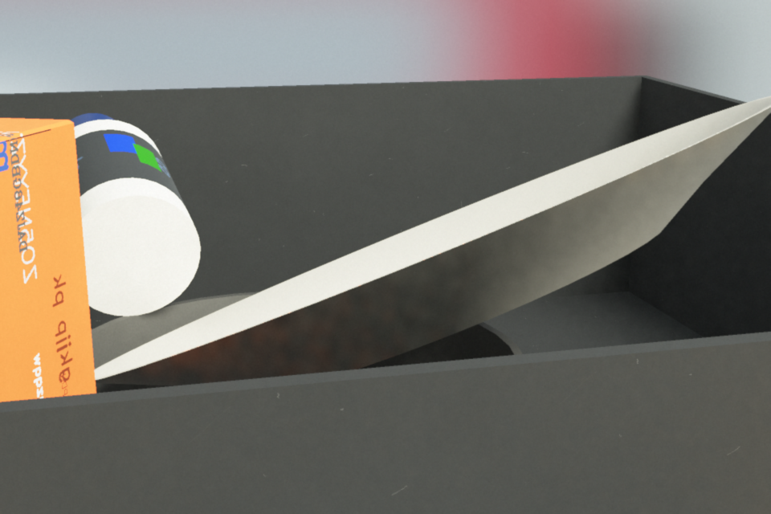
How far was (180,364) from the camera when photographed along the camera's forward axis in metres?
0.339

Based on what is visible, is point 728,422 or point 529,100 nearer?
point 728,422

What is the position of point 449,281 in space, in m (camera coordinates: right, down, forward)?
(0.016, 0.006, 0.320)

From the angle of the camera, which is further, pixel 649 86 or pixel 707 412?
pixel 649 86

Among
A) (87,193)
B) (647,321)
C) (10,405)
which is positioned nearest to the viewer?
(10,405)

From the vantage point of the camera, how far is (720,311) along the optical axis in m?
0.623

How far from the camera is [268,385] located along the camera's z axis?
24.2 cm

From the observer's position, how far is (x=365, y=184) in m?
0.655

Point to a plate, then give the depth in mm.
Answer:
(451, 274), 317 mm

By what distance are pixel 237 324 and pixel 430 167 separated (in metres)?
0.204

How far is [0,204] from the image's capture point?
28.6 cm

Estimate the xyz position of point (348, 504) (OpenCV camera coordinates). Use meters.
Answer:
(-0.007, 0.048, 0.251)

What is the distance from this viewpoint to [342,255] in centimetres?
66.1

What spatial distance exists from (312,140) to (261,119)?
28 millimetres

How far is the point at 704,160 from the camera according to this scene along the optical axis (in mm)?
343

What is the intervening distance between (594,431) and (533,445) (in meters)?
0.013

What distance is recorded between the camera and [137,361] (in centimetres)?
44.0

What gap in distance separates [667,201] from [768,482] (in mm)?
99
